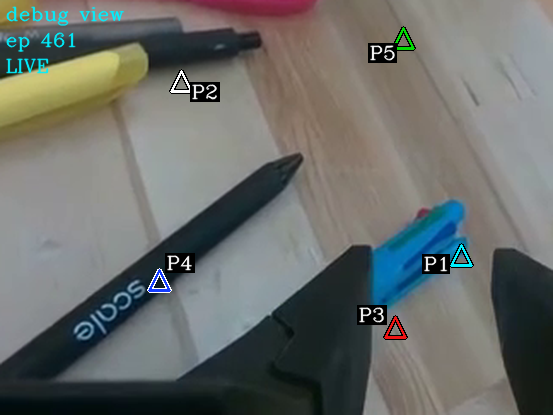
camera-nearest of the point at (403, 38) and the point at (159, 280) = point at (159, 280)
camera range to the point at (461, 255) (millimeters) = 187
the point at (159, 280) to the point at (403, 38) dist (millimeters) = 145
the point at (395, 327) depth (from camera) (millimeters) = 169
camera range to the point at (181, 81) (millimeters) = 189
